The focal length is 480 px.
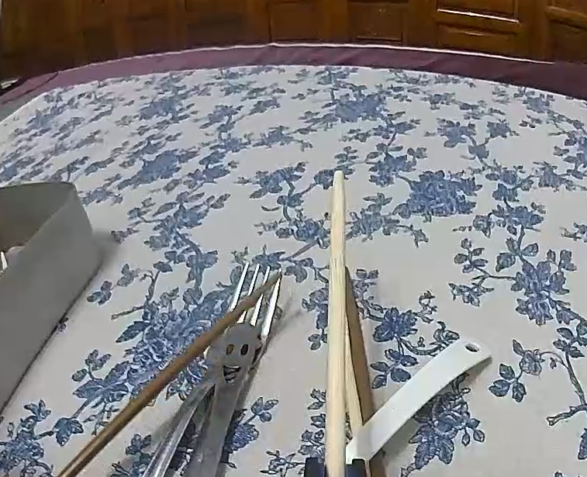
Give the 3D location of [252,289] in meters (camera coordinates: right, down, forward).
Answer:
(-0.022, 0.027, 0.256)

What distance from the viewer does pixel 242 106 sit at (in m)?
0.493

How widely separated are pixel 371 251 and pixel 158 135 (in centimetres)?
28.8

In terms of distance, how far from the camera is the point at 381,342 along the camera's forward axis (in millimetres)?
217

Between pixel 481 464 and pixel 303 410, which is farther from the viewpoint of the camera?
pixel 303 410

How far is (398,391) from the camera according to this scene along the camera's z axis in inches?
7.62

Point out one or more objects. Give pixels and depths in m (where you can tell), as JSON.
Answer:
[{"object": "white ceramic spoon", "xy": [415, 393], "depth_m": 0.180}, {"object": "pale chopstick", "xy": [337, 300]}]

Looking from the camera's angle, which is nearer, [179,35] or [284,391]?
[284,391]

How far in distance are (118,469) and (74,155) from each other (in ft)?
1.248

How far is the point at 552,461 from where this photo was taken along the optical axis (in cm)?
15.5

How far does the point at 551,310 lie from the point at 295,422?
14.4cm

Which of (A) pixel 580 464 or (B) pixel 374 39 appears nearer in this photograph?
(A) pixel 580 464

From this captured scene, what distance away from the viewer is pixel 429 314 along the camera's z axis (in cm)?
22.8

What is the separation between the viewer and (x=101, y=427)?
196 millimetres

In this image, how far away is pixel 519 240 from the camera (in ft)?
0.885

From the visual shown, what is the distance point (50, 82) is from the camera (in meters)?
1.421

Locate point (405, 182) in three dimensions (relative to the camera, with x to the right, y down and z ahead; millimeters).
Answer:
(77, -41, 331)

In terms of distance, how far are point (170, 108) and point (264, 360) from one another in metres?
0.393
